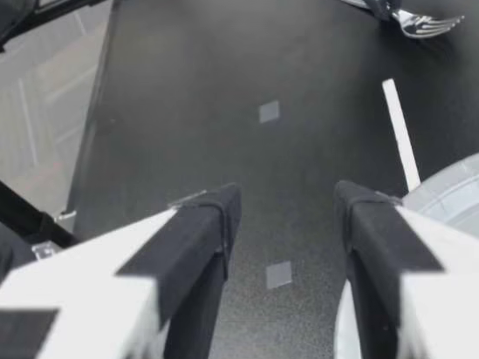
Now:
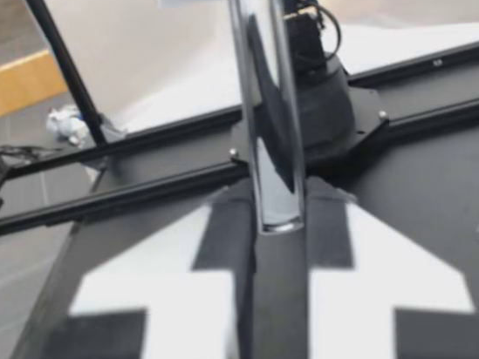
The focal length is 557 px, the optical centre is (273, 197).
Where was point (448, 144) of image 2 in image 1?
out of view
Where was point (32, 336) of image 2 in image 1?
[104, 93]
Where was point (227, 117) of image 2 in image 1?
out of view
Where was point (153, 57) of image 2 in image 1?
out of view
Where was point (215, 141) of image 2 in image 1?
out of view
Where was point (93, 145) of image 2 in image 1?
out of view
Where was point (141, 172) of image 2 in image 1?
out of view
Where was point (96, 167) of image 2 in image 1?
out of view
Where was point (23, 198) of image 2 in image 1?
hidden
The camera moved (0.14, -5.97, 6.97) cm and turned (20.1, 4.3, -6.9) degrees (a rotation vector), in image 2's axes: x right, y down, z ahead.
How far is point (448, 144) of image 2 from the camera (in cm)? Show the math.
Same point in image 1: out of view, so can't triangulate
Depth by eye ≈ 65.3 cm
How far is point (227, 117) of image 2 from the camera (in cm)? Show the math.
Same point in image 1: out of view, so can't triangulate
Depth by eye ≈ 86.6 cm
